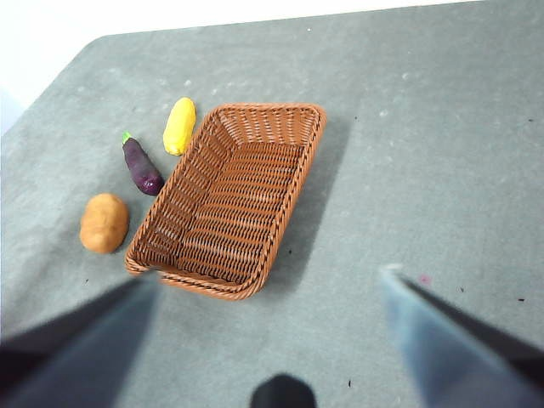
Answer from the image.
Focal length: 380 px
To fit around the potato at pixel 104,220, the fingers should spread 6 cm.
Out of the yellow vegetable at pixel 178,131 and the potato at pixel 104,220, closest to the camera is the potato.
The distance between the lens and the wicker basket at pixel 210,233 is 52 cm.
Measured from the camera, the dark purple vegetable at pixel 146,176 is 59 cm away.
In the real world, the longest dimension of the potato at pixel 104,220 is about 9 cm.
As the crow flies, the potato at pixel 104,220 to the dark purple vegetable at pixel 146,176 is 9 cm.
